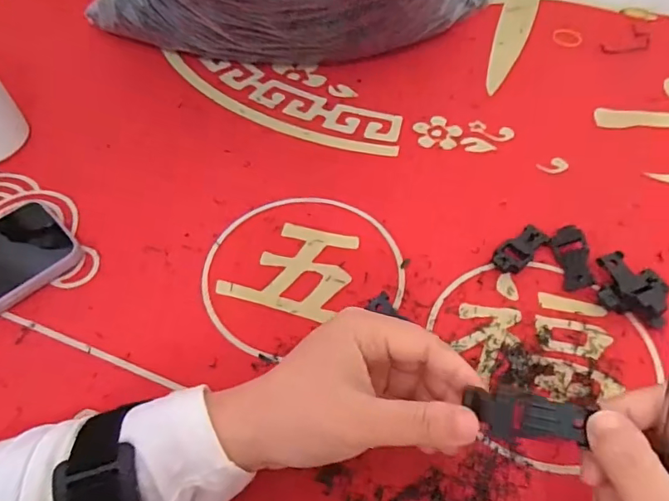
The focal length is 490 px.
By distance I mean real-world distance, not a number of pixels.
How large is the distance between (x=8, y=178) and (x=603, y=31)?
613mm

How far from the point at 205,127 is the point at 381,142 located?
0.553 feet

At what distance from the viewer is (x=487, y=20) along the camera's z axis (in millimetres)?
564

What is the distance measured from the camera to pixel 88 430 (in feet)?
0.753

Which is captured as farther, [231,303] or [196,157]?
[196,157]

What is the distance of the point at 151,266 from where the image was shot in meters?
0.360

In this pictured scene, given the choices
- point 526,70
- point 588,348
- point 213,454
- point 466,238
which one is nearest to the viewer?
point 213,454

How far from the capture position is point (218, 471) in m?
0.219

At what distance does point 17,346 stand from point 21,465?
0.128 m

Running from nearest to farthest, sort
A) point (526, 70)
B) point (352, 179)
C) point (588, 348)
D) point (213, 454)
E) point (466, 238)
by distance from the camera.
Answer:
point (213, 454)
point (588, 348)
point (466, 238)
point (352, 179)
point (526, 70)

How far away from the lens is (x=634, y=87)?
478 millimetres

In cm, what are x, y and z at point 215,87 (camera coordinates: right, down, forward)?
(-12.1, -16.5, 49.6)

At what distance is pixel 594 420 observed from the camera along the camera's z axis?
0.207m

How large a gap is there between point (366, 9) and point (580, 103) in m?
0.221

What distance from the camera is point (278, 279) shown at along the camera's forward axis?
35.2 centimetres

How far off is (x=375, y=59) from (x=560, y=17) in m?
0.224

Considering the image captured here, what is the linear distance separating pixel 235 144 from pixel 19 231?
9.61 inches

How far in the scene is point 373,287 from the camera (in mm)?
347

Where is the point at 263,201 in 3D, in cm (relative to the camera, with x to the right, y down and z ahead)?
(-5.9, -4.0, 40.4)

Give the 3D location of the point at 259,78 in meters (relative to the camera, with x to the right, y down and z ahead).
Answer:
(-0.077, -0.177, 0.504)

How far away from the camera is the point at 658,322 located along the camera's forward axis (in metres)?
0.320

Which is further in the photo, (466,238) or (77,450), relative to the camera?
(466,238)

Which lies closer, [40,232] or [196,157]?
[196,157]
